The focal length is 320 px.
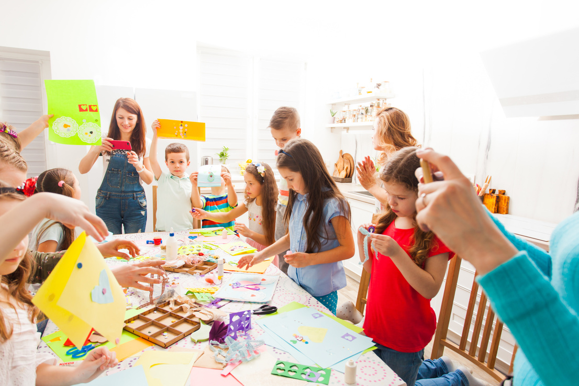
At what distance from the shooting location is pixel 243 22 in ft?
12.5

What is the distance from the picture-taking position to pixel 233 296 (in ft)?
4.20

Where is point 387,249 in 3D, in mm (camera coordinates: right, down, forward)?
(334, 193, 1092)

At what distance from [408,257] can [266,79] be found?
3628 mm

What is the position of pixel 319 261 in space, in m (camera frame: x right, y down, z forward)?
(0.13, 0.31, 1.43)

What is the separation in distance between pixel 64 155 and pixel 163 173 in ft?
4.83

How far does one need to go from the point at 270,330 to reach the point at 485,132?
2292mm

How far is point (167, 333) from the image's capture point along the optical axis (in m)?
1.02

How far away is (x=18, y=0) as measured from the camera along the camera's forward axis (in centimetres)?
285

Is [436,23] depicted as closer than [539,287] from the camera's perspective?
No

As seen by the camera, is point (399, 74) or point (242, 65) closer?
point (399, 74)

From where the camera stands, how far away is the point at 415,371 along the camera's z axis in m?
1.22

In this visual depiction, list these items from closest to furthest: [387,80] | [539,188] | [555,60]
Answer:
1. [555,60]
2. [539,188]
3. [387,80]

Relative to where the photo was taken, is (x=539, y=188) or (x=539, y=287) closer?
(x=539, y=287)

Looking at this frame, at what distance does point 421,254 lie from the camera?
3.81 ft

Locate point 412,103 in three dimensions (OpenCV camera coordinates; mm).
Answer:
(1201, -873, 3141)

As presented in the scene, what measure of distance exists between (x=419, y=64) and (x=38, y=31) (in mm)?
3551

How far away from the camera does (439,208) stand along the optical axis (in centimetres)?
46

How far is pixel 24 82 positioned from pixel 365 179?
11.2 feet

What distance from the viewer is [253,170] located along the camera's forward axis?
2201mm

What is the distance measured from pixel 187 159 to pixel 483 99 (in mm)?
2333

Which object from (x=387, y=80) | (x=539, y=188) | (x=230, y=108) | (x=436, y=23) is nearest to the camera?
(x=539, y=188)

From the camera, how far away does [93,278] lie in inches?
25.2
